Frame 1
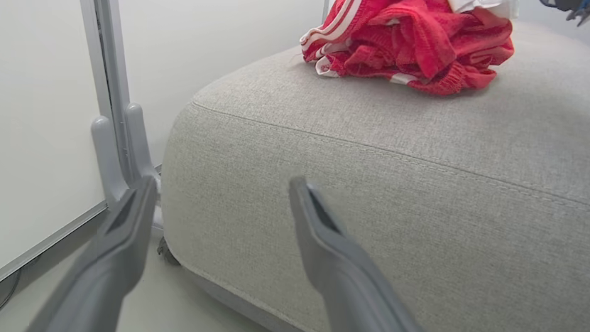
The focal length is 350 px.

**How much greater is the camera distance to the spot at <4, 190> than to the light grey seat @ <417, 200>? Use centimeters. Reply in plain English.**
Close to 12.9 centimeters.

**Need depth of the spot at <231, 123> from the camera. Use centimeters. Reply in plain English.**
36.0 centimeters or so.

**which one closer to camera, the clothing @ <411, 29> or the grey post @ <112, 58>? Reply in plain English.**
The clothing, by the look of it.

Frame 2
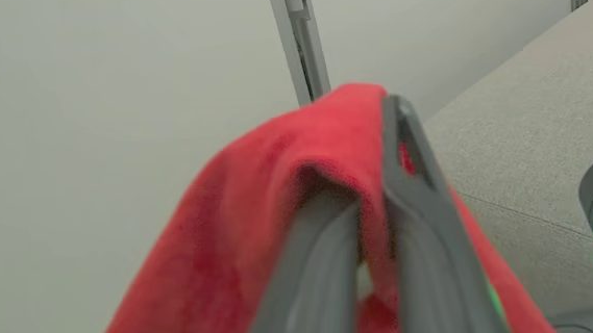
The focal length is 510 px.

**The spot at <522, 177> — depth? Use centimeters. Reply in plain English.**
Close to 50.8 centimeters.

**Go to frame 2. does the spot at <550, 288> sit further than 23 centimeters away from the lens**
yep

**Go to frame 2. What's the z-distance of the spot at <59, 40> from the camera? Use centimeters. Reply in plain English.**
Approximately 59.1 centimeters.

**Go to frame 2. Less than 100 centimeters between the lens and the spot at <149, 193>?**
yep

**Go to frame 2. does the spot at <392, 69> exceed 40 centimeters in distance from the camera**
yep

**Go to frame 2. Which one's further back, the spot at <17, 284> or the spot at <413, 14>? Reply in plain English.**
The spot at <413, 14> is deeper.

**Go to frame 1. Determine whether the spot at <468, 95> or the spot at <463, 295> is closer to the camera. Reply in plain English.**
the spot at <463, 295>

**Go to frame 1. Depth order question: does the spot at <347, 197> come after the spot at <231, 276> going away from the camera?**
nope

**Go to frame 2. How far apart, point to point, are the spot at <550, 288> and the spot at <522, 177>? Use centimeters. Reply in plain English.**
approx 11.1 centimeters

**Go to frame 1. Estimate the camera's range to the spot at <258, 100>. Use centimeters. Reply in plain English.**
Approximately 37.1 centimeters.

